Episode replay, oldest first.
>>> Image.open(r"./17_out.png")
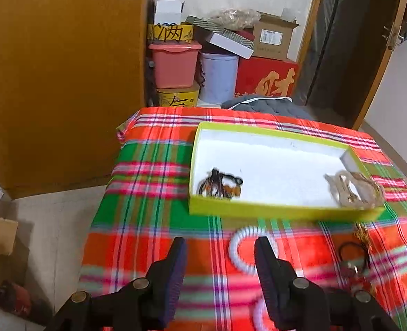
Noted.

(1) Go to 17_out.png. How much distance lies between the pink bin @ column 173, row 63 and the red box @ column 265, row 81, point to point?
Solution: Roughly 56.2 centimeters.
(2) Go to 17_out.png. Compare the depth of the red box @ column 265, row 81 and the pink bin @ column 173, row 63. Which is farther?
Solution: It would be the red box.
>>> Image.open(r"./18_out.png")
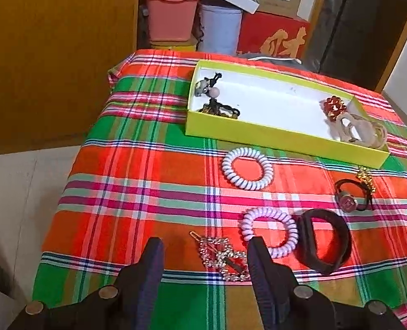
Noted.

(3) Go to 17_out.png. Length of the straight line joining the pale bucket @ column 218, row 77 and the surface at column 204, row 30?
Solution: 24.4 centimeters or so.
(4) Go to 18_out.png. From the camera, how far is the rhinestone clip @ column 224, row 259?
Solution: Somewhere near 18.9 centimeters.
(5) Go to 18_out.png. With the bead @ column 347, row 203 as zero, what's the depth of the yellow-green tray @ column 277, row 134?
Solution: 4.1 centimeters farther.
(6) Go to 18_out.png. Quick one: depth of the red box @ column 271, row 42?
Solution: About 115.9 centimeters from the camera.
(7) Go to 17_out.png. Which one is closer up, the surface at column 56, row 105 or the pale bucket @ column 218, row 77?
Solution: Going with the surface at column 56, row 105.
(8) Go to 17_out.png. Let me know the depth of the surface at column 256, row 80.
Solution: Around 111.2 centimeters.
